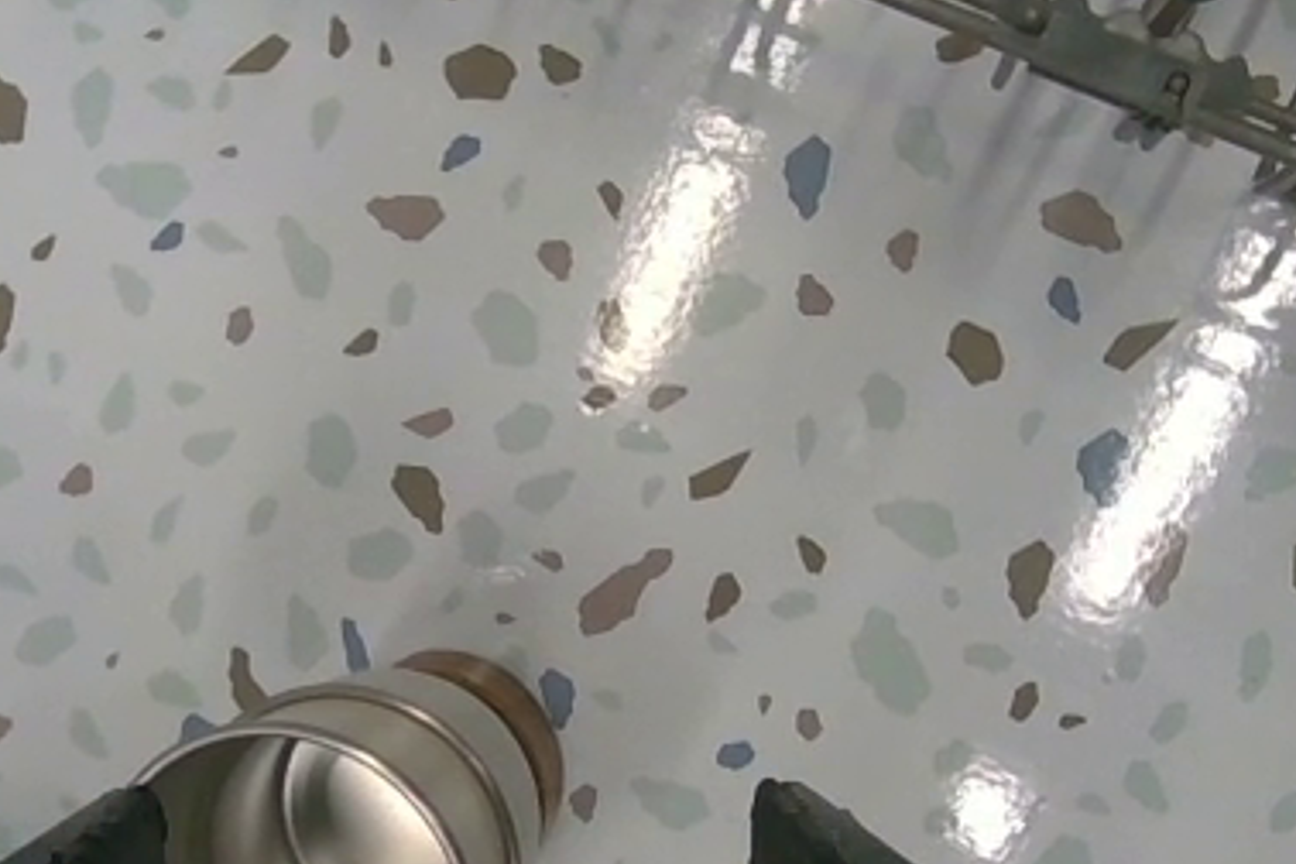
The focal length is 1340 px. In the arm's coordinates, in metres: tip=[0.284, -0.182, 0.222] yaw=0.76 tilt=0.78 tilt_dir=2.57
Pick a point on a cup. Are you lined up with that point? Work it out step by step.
Cup: pixel (354, 828)
Where the gripper would land, going straight down: (677, 610)
Error right in the picture ≈ -0.083 m
Error up in the picture ≈ -0.059 m
Picture right, in the arm's axes = (cos(yaw), sin(yaw)) = (cos(0.76), sin(0.76)) = (0.725, 0.689)
Picture up, in the arm's axes = (-sin(yaw), cos(yaw)) = (-0.689, 0.725)
Move = error right * picture right + error up * picture up = -0.083 * (0.725, 0.689) + (-0.059) * (-0.689, 0.725) = (-0.020, -0.100) m
Goal = tip + move = (0.284, -0.182) + (-0.020, -0.100) = (0.264, -0.282) m
Distance to move = sqrt((-0.020)^2 + (-0.100)^2) = 0.102 m
Lined up (within 0.02 m)? 0.102 >= 0.02, so no
